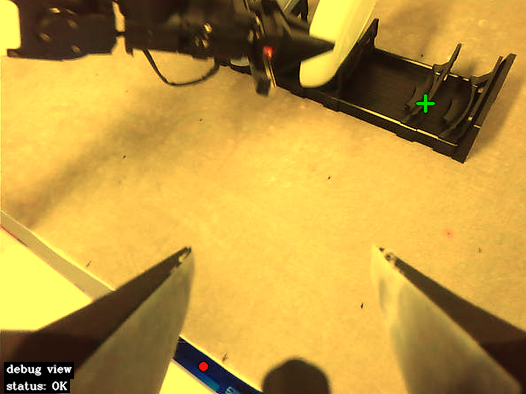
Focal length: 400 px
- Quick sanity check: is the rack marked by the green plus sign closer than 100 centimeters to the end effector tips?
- yes
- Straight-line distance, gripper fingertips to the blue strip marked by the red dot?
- approximately 37.5 centimeters
